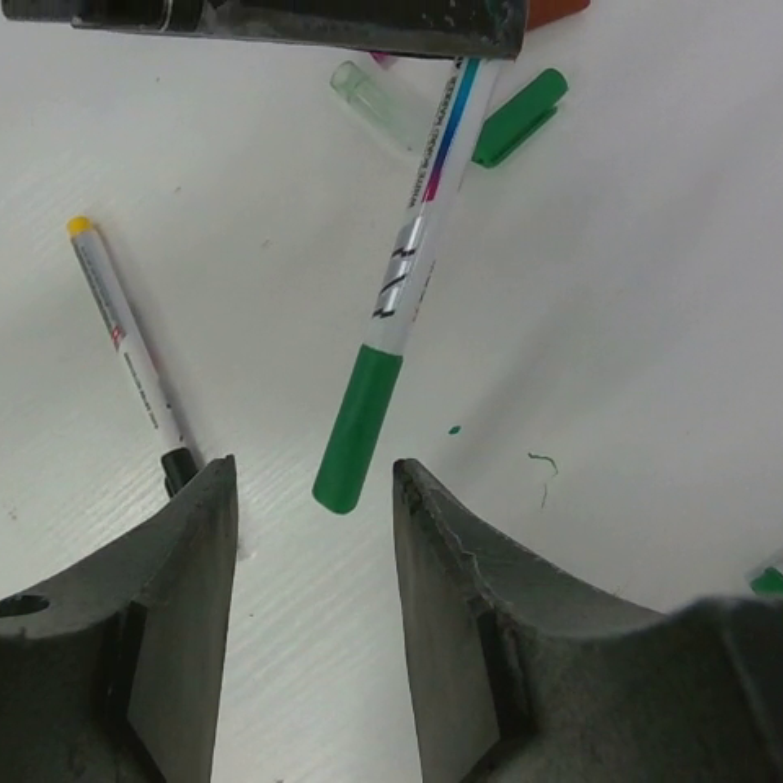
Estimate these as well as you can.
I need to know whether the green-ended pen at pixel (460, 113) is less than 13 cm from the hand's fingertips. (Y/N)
Y
